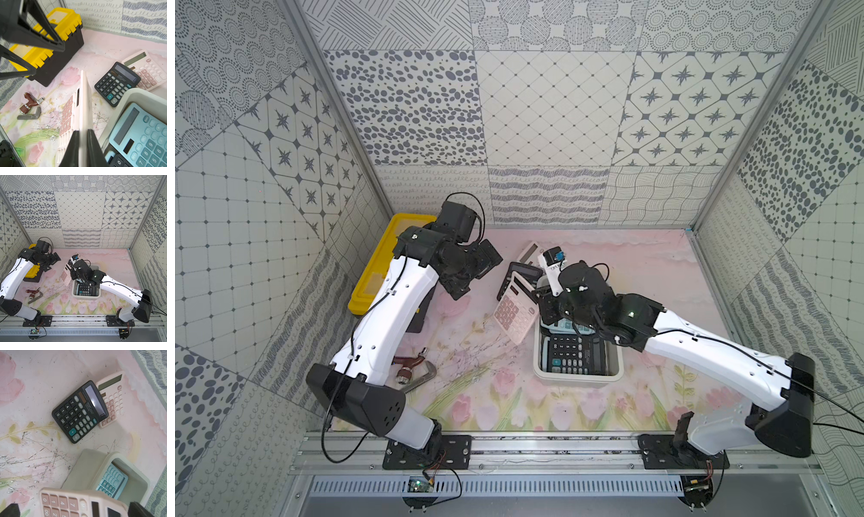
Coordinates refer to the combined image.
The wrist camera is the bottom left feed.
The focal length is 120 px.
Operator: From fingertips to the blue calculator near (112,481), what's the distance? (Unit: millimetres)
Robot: roughly 307 millimetres
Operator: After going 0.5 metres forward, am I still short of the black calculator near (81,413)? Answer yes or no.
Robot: no
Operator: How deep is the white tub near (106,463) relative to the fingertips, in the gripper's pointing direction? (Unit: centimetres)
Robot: 15 centimetres along the approach axis.
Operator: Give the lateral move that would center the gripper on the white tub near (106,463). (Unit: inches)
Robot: About 3 inches to the right.
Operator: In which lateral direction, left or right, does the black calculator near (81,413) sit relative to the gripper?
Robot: right
